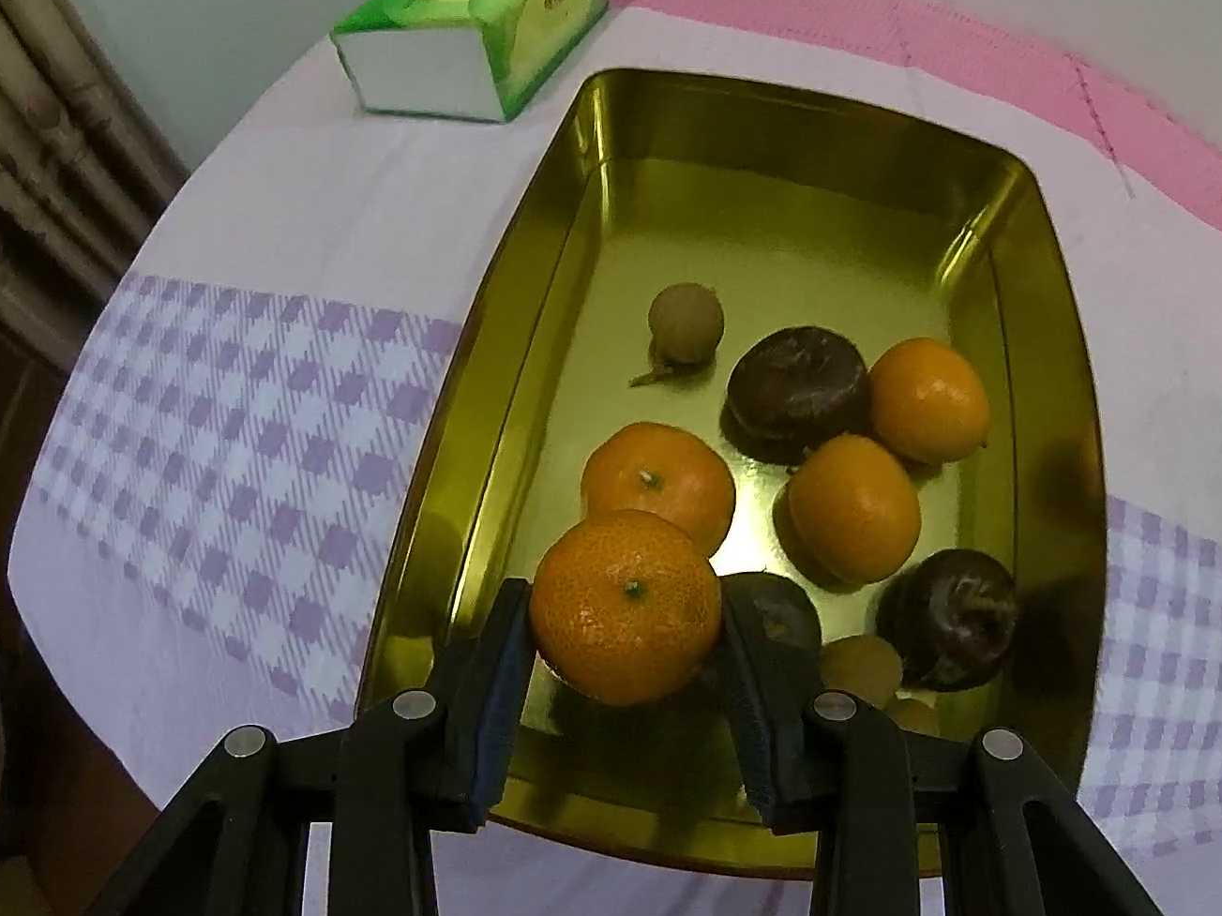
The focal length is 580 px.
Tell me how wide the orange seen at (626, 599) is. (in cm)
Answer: That'd be about 3 centimeters.
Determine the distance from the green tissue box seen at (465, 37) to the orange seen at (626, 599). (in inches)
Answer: My estimate is 9 inches.
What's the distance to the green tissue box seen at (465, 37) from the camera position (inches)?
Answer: Estimated at 8 inches.
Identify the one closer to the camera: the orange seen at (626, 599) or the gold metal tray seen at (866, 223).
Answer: It looks like the orange is nearer.
